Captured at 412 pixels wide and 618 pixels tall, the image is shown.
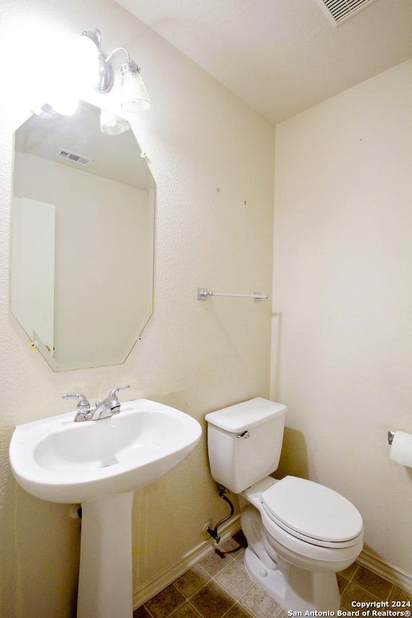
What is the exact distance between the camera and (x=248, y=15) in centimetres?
119

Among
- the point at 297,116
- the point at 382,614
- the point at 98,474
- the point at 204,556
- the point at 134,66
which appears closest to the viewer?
the point at 98,474

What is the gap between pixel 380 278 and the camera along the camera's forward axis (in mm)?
1450

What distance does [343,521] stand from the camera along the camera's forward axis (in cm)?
113

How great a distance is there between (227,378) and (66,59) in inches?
59.8

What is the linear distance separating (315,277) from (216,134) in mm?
957

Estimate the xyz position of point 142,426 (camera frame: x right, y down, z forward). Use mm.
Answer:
(-240, 445, 1097)

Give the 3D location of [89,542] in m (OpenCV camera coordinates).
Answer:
(-0.36, 0.73, 0.90)

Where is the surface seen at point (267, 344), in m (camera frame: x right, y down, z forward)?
(0.40, 0.23, 1.88)

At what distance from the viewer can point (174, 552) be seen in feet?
4.40

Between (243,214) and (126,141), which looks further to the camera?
(243,214)

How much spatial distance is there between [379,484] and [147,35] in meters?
2.33

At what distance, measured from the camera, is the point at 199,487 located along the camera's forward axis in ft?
4.77

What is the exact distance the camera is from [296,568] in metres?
1.21

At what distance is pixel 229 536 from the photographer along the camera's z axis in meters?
1.60

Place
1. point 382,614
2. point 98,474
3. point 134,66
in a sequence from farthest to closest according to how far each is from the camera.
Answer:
point 382,614 → point 134,66 → point 98,474

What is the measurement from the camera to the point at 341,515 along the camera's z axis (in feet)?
3.83

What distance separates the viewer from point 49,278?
3.32 feet

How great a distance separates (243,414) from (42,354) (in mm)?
971

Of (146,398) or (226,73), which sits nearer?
(146,398)

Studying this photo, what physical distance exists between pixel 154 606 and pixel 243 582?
406 millimetres

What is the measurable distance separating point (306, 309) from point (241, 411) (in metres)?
0.71

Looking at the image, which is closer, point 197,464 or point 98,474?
point 98,474
